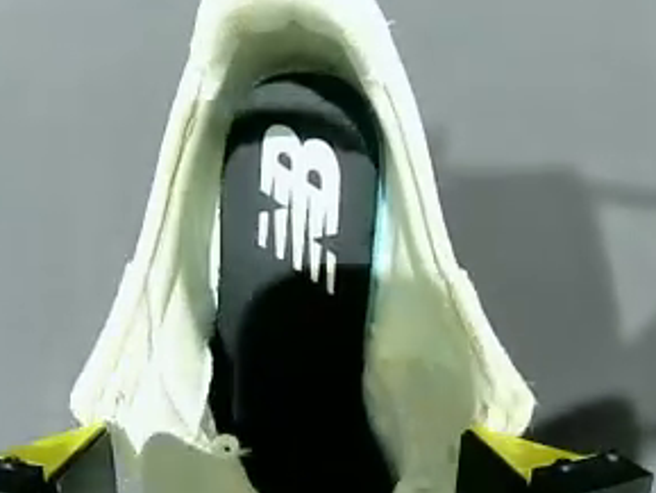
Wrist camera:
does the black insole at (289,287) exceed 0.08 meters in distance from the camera yes
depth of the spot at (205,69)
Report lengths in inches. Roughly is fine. 5 inches
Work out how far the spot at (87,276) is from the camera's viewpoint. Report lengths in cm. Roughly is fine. 21 centimeters
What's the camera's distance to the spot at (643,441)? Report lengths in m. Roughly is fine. 0.22 meters
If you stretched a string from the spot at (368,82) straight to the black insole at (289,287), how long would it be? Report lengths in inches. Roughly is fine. 3 inches
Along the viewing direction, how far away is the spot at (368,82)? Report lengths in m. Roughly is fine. 0.12 meters
